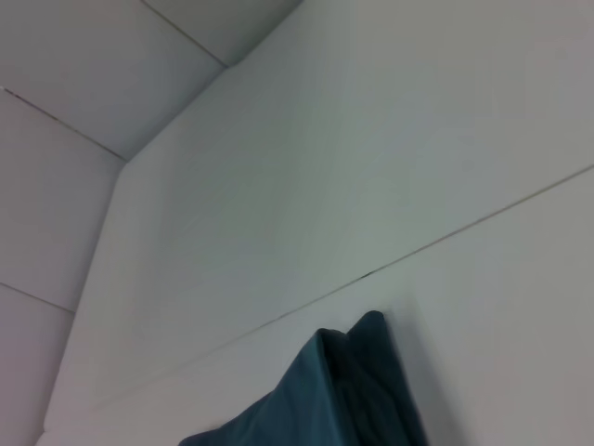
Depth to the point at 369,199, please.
Roughly 22.1 inches.
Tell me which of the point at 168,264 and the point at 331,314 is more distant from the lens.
The point at 168,264.
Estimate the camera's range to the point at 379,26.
Roughly 28.3 inches.
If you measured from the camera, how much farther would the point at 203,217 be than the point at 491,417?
Roughly 19.2 inches.
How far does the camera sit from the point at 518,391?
Roughly 13.9 inches.
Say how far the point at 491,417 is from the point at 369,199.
Roughly 10.0 inches.
